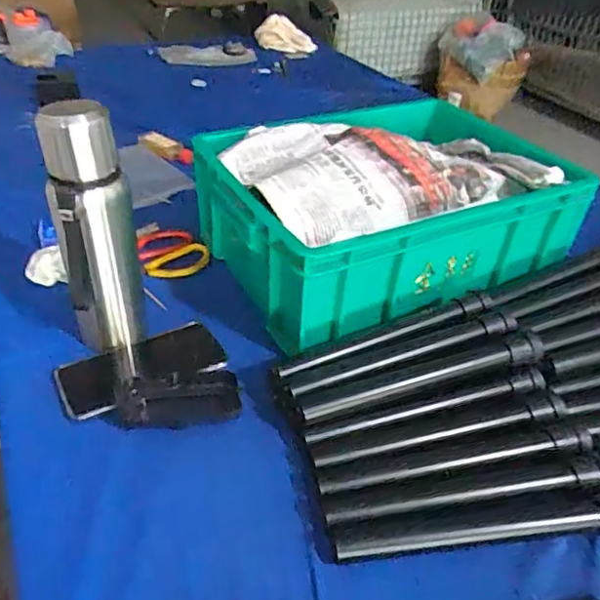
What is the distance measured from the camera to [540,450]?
1.609ft

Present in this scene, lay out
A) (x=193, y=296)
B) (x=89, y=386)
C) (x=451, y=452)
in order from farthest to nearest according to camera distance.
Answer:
1. (x=193, y=296)
2. (x=89, y=386)
3. (x=451, y=452)

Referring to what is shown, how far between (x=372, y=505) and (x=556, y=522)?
0.466 ft

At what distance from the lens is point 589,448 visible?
494mm

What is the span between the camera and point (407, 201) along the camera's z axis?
608 millimetres

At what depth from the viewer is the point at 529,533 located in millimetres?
434

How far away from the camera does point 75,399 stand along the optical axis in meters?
0.524

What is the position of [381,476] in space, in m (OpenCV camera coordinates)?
(0.068, 0.147, 0.466)

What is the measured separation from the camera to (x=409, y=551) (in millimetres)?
422

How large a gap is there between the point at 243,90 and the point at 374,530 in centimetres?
113.0

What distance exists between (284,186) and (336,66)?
0.940 meters

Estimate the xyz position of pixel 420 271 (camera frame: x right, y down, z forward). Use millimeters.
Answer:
(128, -30, 592)

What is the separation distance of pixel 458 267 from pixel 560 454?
0.220 metres

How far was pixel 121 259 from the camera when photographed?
551 mm

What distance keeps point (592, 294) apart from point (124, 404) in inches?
20.47

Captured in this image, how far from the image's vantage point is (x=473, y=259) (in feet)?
2.048

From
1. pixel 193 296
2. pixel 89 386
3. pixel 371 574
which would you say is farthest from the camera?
pixel 193 296

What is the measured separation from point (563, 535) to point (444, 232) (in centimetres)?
28.8

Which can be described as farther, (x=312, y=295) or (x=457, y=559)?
(x=312, y=295)

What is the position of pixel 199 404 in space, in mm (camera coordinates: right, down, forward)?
(-97, 100, 529)

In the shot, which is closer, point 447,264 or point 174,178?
point 447,264

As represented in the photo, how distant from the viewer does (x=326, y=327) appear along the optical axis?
575 millimetres

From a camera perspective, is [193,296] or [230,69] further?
[230,69]
